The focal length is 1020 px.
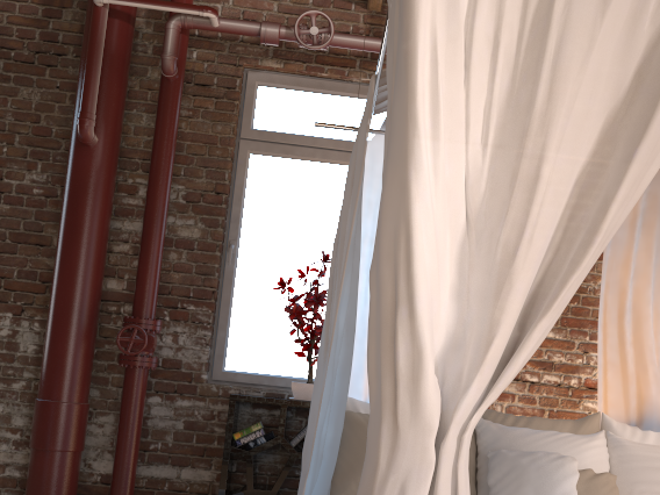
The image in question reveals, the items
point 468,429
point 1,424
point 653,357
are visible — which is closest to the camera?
point 468,429

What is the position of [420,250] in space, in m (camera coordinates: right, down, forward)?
(0.20, 0.01, 2.22)

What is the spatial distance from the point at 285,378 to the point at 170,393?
636 millimetres

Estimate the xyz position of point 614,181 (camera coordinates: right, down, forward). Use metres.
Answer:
(0.64, -0.15, 2.28)

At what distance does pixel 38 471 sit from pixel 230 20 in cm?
254

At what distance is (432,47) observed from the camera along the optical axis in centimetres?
231

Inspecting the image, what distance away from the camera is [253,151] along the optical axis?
5.95m

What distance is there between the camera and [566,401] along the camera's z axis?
225 inches

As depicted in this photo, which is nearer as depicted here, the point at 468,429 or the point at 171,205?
the point at 468,429

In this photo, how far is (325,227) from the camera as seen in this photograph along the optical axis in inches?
233

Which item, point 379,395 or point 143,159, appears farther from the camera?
point 143,159

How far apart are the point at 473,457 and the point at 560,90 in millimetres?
2262

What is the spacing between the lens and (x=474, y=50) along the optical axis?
7.65 feet

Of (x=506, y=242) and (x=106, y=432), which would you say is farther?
(x=106, y=432)

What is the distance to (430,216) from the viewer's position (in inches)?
88.2

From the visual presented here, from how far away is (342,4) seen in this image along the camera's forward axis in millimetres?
5979

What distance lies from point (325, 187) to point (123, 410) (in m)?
1.67

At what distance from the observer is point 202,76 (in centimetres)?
592

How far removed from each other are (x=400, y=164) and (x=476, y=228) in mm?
232

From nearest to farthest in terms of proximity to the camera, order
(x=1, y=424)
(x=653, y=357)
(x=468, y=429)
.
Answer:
1. (x=468, y=429)
2. (x=653, y=357)
3. (x=1, y=424)

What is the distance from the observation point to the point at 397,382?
7.31 ft

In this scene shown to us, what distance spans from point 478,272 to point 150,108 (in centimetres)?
390

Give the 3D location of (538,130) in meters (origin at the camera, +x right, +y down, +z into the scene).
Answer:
(0.47, -0.26, 2.29)
